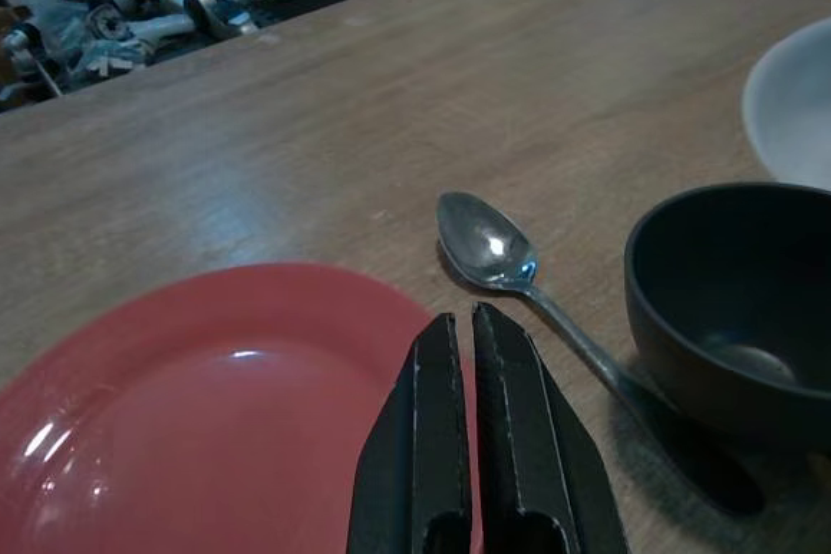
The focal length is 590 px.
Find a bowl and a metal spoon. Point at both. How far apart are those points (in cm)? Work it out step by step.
Bowl: at (808, 86), depth ≈ 27.5 cm
Metal spoon: at (490, 251), depth ≈ 27.1 cm
Difference across the image ≈ 16.8 cm
Depth difference = 27.5 - 27.1 = 0.4 cm
Distance = √(difference across the image² + depth difference²) = √(16.8² + 0.4²) = 16.8 cm
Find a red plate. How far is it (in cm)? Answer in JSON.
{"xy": [171, 457], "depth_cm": 21.6}
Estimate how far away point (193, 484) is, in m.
0.206
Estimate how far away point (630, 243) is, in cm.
18.8
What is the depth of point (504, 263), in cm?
26.5
